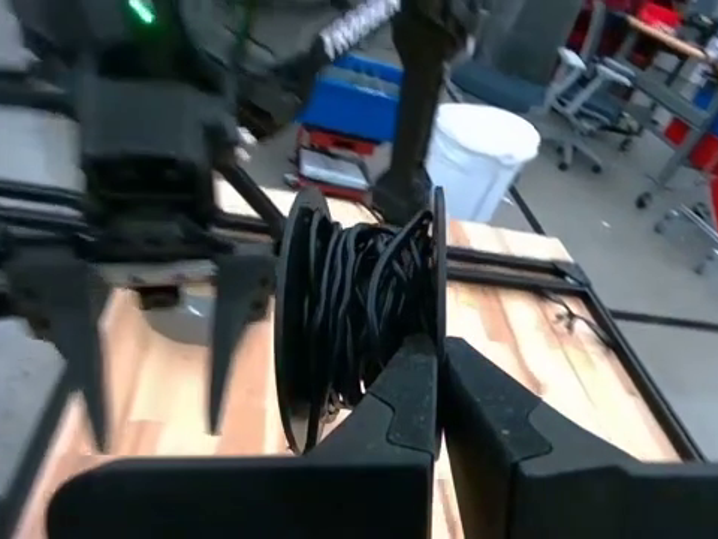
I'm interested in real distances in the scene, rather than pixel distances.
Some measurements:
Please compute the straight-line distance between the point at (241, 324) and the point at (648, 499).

Estimated: 185 millimeters.

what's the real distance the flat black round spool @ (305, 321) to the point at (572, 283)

Straight line: 811 millimeters.

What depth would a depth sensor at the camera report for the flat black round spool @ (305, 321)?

Estimated at 121 millimeters.

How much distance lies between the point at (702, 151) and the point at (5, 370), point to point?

Approximately 3749 millimeters.

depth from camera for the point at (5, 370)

Approximately 1314 millimeters.

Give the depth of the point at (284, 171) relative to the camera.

The depth is 2475 millimeters.

